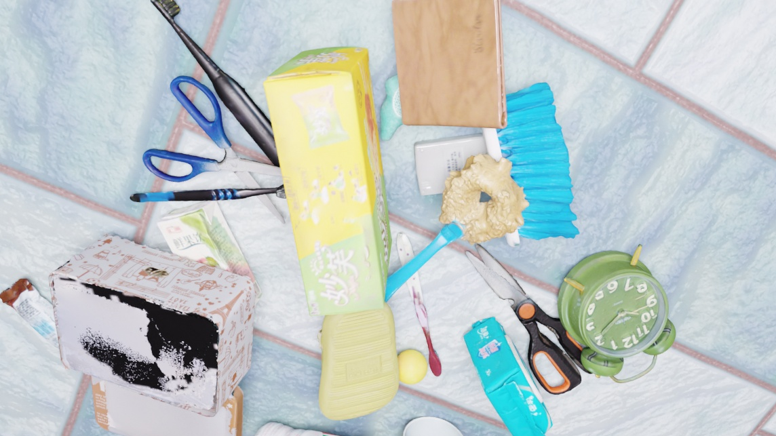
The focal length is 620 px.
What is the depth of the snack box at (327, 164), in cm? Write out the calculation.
Edge pixels: (313, 49), (347, 313)
Physical span across the view ~ 24.4 cm
Span in the image = sqrt((347 - 313)**2 + (313 - 49)**2) = 266 px
Distance = focal length * physical span / span in the image = 620 * 24.4 / 266 = 56.9 cm
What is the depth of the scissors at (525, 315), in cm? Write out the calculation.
Edge pixels: (479, 244), (563, 393)
Physical span across the view ~ 20.0 cm
Span in the image = sqrt((563 - 479)**2 + (393 - 244)**2) = 171 px
Distance = focal length * physical span / span in the image = 620 * 20.0 / 171 = 72.5 cm
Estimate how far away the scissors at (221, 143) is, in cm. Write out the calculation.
Edge pixels: (130, 197), (283, 218)
Physical span across the view ~ 15.2 cm
Span in the image = sqrt((283 - 130)**2 + (218 - 197)**2) = 154 px
Distance = focal length * physical span / span in the image = 620 * 15.2 / 154 = 61.2 cm
